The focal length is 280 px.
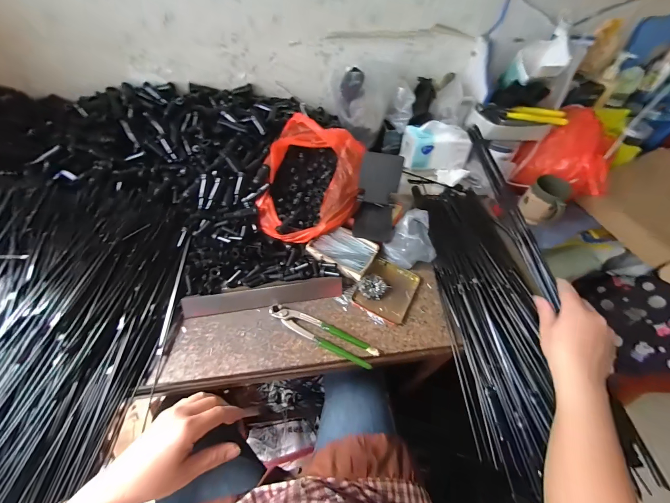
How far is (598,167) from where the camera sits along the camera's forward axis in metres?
0.67

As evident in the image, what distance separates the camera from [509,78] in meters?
0.72

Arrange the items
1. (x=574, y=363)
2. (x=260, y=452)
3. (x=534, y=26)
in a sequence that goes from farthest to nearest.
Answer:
(x=260, y=452), (x=534, y=26), (x=574, y=363)

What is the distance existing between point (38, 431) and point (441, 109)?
971mm

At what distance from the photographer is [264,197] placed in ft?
1.92

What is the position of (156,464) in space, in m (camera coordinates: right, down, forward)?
(-0.171, 0.204, 0.272)

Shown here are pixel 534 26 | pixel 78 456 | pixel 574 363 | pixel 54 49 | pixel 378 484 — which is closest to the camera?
pixel 574 363

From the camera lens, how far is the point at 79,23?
23.17 inches

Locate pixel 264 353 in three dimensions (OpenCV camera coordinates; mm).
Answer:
(-118, 170, 476)

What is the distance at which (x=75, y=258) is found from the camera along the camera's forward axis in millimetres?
474

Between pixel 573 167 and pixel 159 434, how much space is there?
944mm

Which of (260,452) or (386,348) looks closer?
(386,348)

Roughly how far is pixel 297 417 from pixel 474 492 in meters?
0.60

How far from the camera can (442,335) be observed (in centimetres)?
51.5

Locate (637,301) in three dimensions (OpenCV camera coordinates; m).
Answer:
(0.984, 0.163, 0.925)

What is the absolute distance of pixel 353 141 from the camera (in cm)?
58.1

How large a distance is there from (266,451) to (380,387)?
2.177 ft

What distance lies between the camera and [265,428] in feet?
3.41

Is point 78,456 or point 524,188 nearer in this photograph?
point 78,456

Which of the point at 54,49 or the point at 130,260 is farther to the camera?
the point at 54,49

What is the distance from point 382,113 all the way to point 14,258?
78.0cm

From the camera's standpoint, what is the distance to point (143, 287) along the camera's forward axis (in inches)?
19.15

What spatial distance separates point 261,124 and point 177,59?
25.3cm
